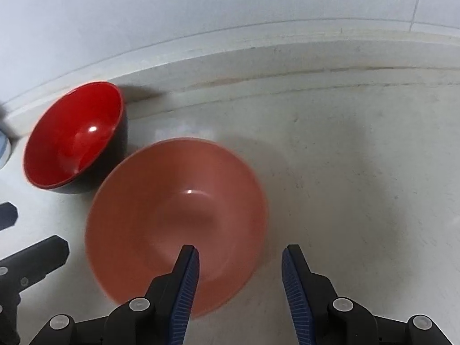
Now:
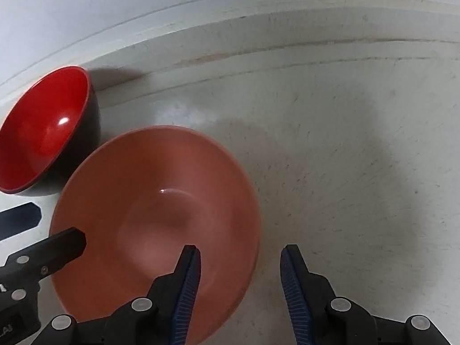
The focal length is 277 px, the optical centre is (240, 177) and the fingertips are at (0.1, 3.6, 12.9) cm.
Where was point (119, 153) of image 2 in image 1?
[150, 159]
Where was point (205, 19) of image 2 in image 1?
[220, 48]
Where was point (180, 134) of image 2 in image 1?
[202, 145]
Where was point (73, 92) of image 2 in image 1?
[103, 104]
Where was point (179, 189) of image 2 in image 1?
[202, 191]
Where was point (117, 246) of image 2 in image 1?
[146, 240]
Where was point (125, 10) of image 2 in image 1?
[151, 34]
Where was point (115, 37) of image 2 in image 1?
[140, 58]
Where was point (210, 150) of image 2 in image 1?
[229, 158]
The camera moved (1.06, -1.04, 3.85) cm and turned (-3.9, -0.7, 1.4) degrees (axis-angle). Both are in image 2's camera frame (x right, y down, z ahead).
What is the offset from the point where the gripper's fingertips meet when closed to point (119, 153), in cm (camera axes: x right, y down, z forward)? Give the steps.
Same point in image 1: (150, 159)
Lens distortion: too large to triangulate
Estimated depth: about 16.1 cm
Right of the camera: about -7.6 cm
Down from the camera: about -1.5 cm
From the fingertips = (right, down, depth) - fingertips = (-7.6, -1.5, 16.1) - (0.1, 3.6, 12.9) = (-7.7, -5.1, 3.2) cm
Between the fingers? no
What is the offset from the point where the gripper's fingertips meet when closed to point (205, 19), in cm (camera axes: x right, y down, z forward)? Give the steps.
Same point in image 1: (220, 48)
Lens distortion: too large to triangulate
Estimated depth: about 21.5 cm
Right of the camera: about -3.1 cm
Down from the camera: about -13.9 cm
From the fingertips = (right, down, depth) - fingertips = (-3.1, -13.9, 21.5) - (0.1, 3.6, 12.9) = (-3.2, -17.5, 8.6) cm
Between the fingers? no
